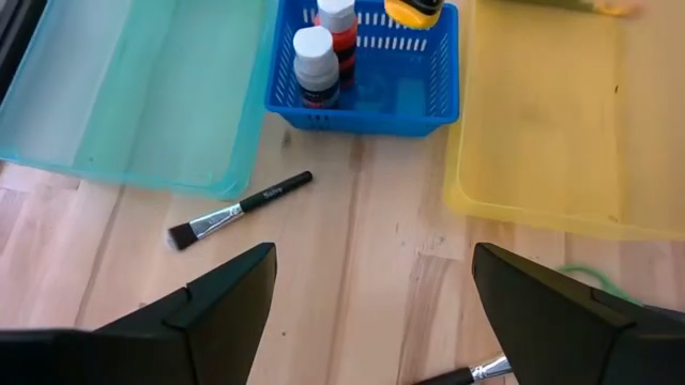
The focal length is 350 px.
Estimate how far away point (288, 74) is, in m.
0.31
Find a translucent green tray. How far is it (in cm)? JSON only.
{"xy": [132, 110], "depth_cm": 33.3}
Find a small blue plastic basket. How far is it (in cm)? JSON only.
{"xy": [400, 102], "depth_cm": 33.2}
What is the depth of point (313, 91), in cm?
26.3
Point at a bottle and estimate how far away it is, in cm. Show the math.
Position in the image: (317, 73)
Opposite edges: (316, 27), (316, 107)
Apparent span = 107 − 27 = 80 px
True span ≈ 6.2 cm
Distance = focal length × true span / apparent span = 350 × 6.2 / 80 = 27.1 cm
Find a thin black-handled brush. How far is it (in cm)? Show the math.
Position in the image: (184, 234)
Opposite edges: (168, 243), (311, 172)
Apparent span = √((311 − 168)² + (243 − 172)²) = 160 px
True span ≈ 13.9 cm
Distance = focal length × true span / apparent span = 350 × 13.9 / 160 = 30.4 cm
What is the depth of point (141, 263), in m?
0.30
